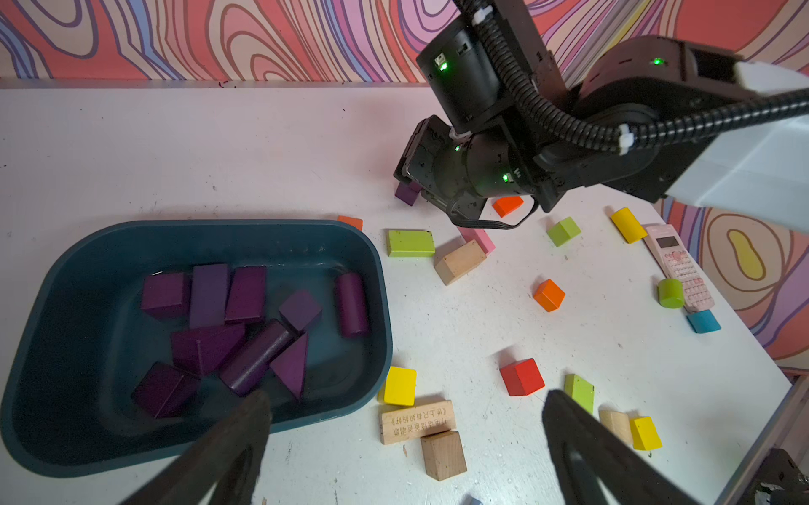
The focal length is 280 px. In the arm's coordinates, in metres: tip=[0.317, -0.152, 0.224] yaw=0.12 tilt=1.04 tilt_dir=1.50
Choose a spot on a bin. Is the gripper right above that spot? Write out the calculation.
Bin: at (218, 236)
Spot straight below the gripper: (339, 422)
Gap right in the picture ≈ -0.130 m
Gap up in the picture ≈ 0.138 m
Picture right, in the arm's axes = (cos(yaw), sin(yaw)) = (cos(0.12), sin(0.12)) = (0.993, 0.120)
Picture up, in the arm's axes = (-sin(yaw), cos(yaw)) = (-0.120, 0.993)
Move = gap right × picture right + gap up × picture up = -0.130 × (0.993, 0.120) + 0.138 × (-0.120, 0.993) = (-0.146, 0.121) m
New position = tip + move = (0.317, -0.152) + (-0.146, 0.121) = (0.171, -0.031) m
Distance to move = √((-0.146)² + 0.121²) = 0.190 m
Lined up (within 0.02 m)? 0.190 ≥ 0.02, so no
